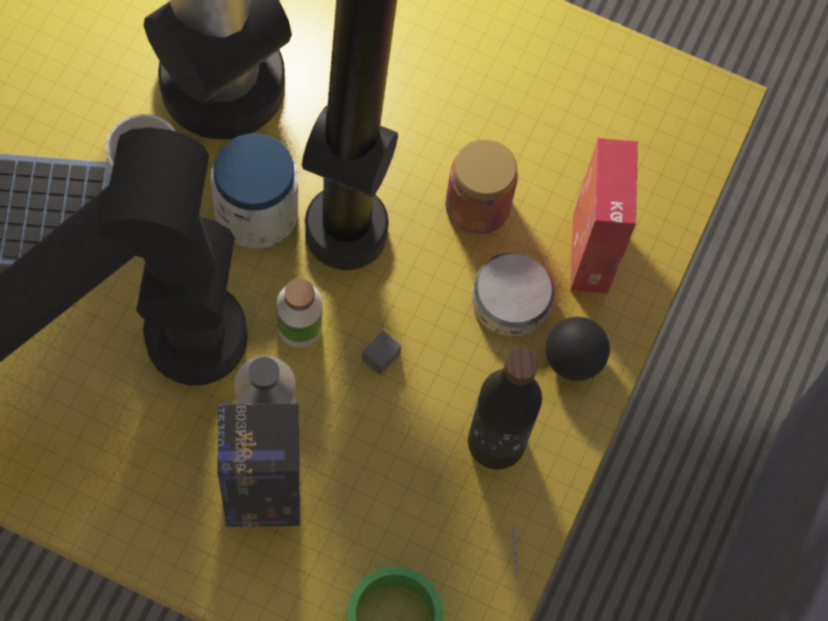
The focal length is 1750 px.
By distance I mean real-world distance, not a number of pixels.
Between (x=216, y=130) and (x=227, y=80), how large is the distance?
9.4cm

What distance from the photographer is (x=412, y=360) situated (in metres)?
1.822

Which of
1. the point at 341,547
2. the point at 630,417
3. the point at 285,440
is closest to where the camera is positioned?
the point at 285,440

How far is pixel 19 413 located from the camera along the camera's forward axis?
1.777 meters

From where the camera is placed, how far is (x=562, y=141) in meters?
1.929

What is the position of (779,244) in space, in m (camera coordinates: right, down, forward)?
(0.602, -0.109, 2.884)

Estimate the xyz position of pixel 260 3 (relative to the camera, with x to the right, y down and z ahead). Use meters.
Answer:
(-0.157, -0.314, 1.787)

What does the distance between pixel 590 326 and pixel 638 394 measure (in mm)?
1014

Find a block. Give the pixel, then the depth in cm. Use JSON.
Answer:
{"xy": [381, 353], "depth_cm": 179.6}

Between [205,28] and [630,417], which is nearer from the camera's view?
[205,28]

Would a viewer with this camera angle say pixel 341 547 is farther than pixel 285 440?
Yes

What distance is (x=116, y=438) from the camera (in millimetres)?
1772

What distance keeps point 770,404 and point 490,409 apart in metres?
1.232

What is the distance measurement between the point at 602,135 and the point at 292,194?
14.53 inches

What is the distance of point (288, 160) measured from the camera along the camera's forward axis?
1.784m

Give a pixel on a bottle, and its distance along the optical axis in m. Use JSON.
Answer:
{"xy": [299, 313], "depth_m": 1.751}

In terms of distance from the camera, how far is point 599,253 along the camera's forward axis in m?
1.768

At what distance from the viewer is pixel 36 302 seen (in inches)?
60.20

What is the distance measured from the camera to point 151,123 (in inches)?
71.48
